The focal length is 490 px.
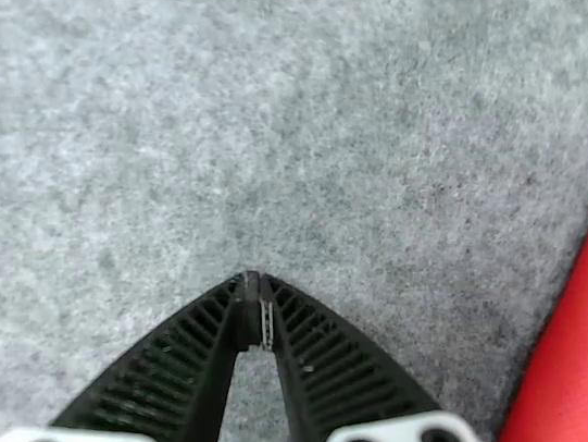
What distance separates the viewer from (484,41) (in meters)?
0.13

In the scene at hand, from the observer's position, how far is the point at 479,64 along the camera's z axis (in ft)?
0.43

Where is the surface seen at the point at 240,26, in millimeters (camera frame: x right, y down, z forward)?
(-13, -47, 118)

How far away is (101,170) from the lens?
0.12 meters

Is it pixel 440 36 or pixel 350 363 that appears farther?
pixel 440 36

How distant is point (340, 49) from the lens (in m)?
0.12

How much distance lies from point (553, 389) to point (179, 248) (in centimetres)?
10.1

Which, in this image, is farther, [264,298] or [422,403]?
[264,298]

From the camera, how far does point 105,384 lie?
0.276 feet

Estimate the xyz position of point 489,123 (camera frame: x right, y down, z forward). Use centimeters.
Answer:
(5.2, -2.6, 13.2)

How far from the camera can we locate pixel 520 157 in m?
0.14

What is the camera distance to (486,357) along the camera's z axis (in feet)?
0.46

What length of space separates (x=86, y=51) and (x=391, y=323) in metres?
0.10

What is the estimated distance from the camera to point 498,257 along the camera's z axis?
0.449 feet

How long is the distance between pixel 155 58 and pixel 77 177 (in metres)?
0.03

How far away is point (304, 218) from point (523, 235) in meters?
0.06

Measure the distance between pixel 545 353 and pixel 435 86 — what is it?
7.6 cm

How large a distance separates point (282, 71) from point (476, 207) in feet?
0.21

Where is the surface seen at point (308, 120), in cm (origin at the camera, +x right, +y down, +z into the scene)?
(0.4, -2.5, 12.4)

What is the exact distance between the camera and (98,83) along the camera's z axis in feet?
0.38
